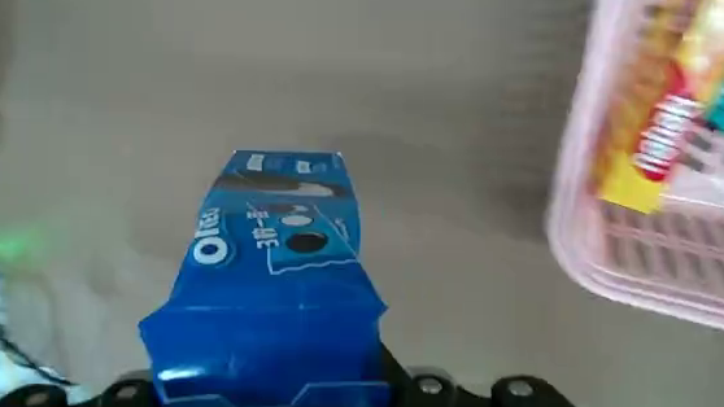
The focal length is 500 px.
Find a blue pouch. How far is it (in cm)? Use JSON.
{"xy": [262, 340], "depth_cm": 11.6}
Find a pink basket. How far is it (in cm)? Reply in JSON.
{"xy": [666, 262], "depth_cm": 34.9}
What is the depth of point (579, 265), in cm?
33.1
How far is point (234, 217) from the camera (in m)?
0.159
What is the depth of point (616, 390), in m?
0.495
